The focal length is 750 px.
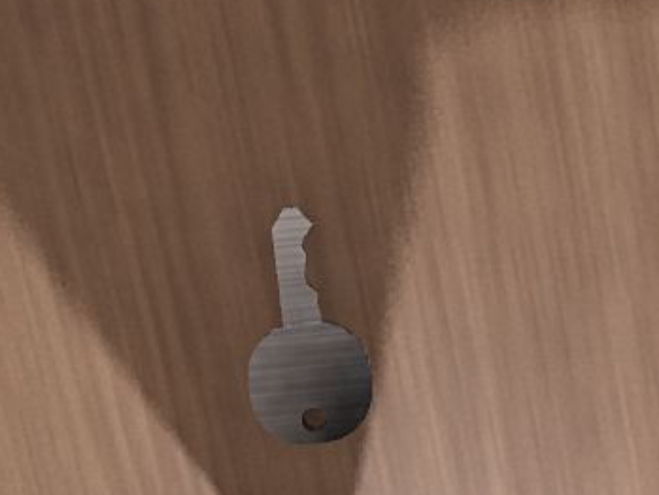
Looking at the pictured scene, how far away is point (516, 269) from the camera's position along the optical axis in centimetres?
11.9

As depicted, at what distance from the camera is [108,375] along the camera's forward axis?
0.125 metres

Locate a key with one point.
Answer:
[306,354]

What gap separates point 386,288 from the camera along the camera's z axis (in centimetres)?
12.0

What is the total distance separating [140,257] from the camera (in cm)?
12.3

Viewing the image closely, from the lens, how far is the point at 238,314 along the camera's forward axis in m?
0.122

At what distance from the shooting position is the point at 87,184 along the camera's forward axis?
122 mm

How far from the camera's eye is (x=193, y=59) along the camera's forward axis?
4.72 inches

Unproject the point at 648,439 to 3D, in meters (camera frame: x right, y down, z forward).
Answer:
(0.052, 0.031, 0.119)

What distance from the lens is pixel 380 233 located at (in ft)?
0.393
